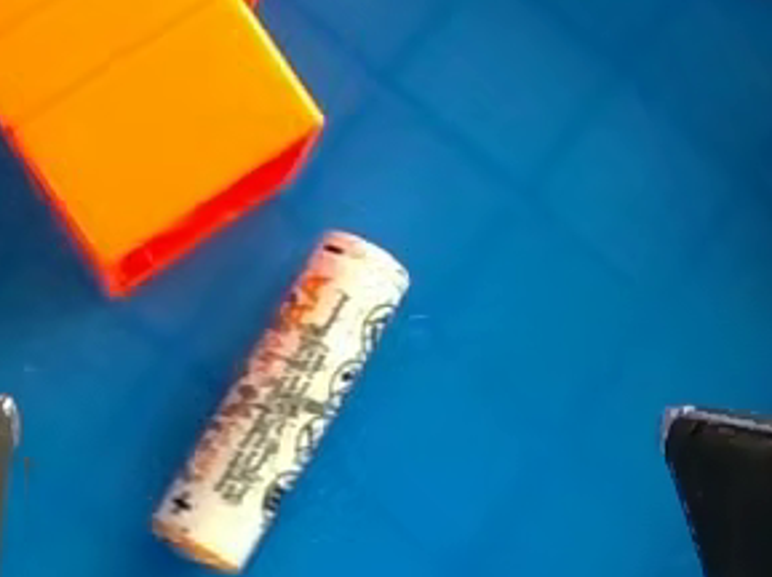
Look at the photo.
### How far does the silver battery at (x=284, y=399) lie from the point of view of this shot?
14.0 centimetres

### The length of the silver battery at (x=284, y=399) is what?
4.9 centimetres

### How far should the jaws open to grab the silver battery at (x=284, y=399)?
1.4 centimetres

